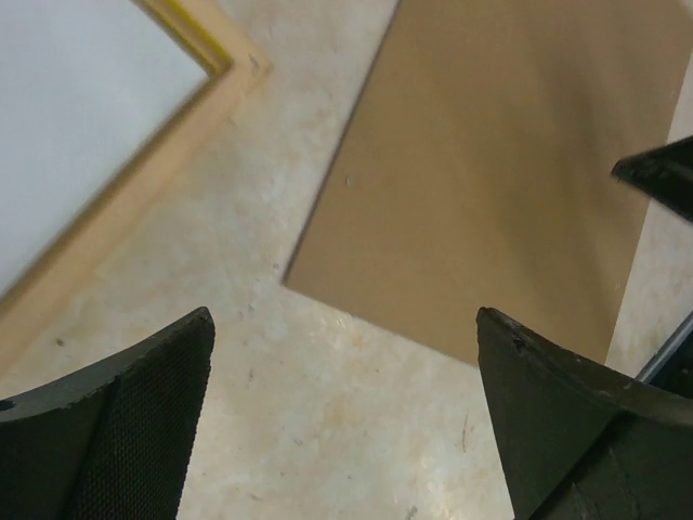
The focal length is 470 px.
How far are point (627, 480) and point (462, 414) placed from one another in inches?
11.30

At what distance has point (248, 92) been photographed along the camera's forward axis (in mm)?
262

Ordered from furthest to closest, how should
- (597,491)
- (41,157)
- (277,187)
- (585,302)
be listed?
(585,302), (277,187), (41,157), (597,491)

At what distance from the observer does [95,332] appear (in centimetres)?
23.0

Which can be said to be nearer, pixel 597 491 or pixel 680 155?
pixel 597 491

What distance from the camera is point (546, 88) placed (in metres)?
0.371

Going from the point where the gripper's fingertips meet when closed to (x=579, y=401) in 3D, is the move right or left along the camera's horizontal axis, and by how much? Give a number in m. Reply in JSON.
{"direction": "right", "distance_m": 0.042}

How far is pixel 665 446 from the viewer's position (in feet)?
0.201

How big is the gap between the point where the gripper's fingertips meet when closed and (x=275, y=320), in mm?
132

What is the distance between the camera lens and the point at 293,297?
0.278m

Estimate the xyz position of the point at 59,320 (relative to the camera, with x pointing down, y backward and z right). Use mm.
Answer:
(29, -223, -138)

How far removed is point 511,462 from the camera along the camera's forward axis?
117 mm

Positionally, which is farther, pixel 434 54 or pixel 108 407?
pixel 434 54

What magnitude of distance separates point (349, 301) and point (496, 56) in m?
0.214

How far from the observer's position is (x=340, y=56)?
0.288 meters

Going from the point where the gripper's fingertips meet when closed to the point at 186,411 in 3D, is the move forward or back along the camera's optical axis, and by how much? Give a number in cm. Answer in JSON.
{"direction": "back", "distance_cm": 2.6}

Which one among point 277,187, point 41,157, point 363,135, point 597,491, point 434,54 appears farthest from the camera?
point 434,54

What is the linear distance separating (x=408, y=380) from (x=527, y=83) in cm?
24.3

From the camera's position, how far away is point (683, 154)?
295mm

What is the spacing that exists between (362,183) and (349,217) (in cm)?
2.3

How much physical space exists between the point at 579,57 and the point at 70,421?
442 mm

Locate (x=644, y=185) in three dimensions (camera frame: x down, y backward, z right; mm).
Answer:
(-50, -315, 202)

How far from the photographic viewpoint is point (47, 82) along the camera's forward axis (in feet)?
0.710

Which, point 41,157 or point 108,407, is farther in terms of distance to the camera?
point 41,157

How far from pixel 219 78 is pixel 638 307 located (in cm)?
41.8

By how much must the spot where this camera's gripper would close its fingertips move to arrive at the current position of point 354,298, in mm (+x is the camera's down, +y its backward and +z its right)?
(5, -148, 5)

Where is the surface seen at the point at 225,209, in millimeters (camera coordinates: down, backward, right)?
(-28, -258, -67)
